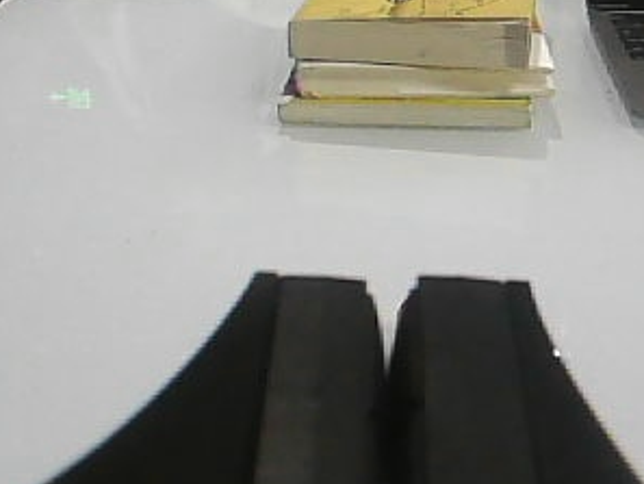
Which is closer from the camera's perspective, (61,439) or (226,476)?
(226,476)

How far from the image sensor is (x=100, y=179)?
59.6 centimetres

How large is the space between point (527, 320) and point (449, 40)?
52.1 cm

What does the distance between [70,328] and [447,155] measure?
0.785ft

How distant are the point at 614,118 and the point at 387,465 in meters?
0.589

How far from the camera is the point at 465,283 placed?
117 mm

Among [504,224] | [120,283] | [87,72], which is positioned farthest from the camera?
[87,72]

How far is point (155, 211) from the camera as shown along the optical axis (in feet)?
1.837

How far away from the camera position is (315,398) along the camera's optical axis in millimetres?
95

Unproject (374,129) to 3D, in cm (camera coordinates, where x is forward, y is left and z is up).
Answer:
(64.2, -3.1, 6.8)

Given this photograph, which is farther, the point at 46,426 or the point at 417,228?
the point at 417,228

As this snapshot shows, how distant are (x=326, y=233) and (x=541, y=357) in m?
0.431

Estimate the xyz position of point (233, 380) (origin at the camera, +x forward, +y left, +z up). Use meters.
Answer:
(0.097, 0.008, -0.012)

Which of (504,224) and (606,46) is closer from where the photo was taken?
(504,224)

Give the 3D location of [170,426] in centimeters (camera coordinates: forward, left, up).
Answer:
(8.9, 1.2, -1.5)

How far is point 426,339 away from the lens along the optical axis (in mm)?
103

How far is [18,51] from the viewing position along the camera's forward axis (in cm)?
78.9

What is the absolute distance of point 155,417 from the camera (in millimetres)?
90

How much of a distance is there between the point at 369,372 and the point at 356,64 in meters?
0.543

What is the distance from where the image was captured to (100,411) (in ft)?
1.382

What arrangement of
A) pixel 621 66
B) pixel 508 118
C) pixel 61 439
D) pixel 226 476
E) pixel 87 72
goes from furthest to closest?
1. pixel 87 72
2. pixel 621 66
3. pixel 508 118
4. pixel 61 439
5. pixel 226 476

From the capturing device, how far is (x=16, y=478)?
1.286ft

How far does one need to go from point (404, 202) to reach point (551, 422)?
18.46 inches
